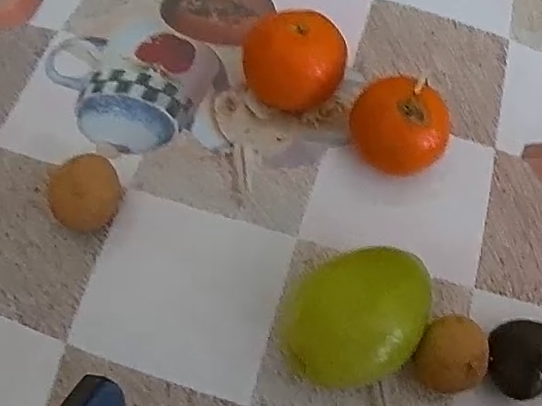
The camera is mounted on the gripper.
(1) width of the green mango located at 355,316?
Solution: Approximately 4.5 centimetres.
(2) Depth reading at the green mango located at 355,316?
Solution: Approximately 15.6 centimetres.
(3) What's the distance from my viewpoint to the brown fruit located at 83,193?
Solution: Approximately 17.0 centimetres.
